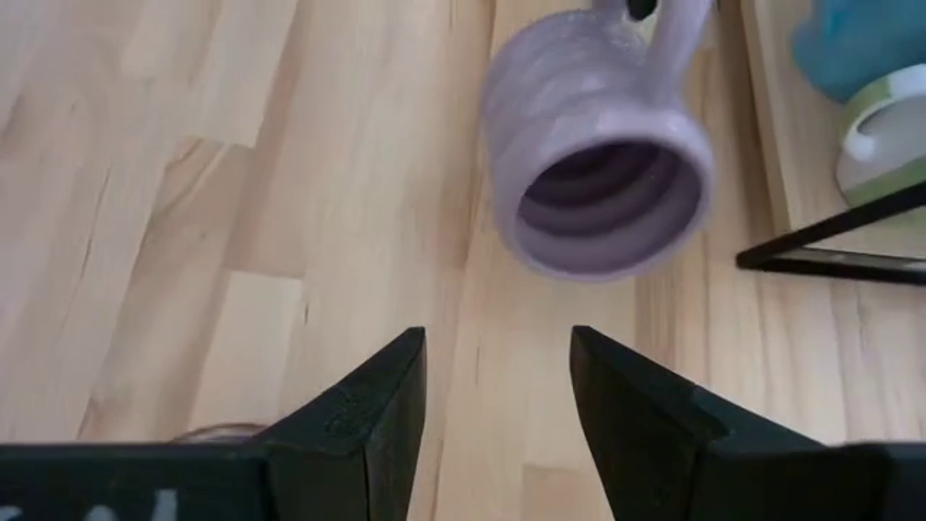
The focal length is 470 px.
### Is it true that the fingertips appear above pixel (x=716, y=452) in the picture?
yes

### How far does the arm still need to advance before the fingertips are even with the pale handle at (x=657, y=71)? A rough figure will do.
~7 cm

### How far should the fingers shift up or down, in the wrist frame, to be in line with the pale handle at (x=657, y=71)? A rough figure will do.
6 cm up

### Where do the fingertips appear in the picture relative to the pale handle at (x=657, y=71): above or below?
below

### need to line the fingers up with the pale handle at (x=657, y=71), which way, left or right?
right

